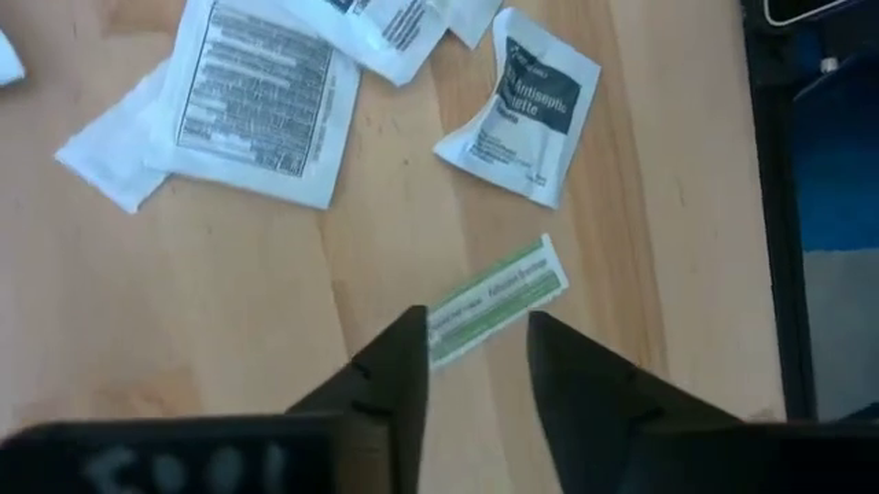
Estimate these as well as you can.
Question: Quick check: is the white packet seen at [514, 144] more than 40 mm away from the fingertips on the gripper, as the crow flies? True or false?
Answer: true

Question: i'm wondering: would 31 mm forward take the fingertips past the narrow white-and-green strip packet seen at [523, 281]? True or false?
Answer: false

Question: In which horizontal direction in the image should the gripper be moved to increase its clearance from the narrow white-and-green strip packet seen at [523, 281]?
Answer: left

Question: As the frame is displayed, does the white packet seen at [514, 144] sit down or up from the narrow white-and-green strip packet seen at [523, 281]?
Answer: up

